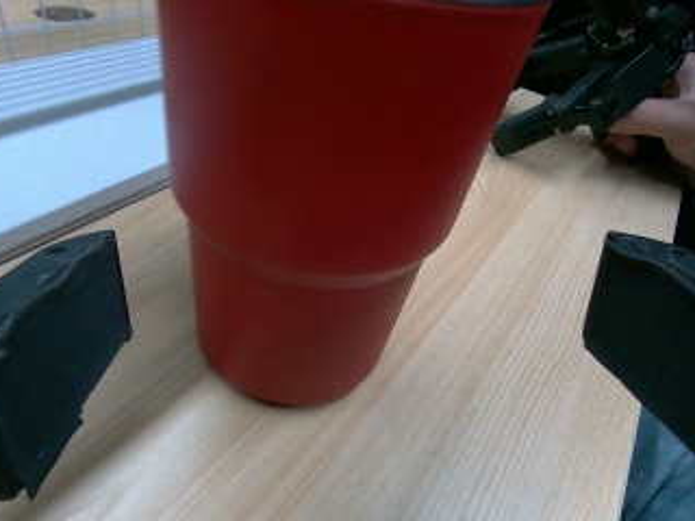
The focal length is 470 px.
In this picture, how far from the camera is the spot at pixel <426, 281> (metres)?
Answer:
0.224 m
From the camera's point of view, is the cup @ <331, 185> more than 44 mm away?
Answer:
Yes
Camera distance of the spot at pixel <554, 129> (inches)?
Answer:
12.8 in
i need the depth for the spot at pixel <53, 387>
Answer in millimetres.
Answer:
71 mm
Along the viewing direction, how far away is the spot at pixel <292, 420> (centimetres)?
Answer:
15.7 cm
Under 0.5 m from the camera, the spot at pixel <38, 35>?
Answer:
Yes
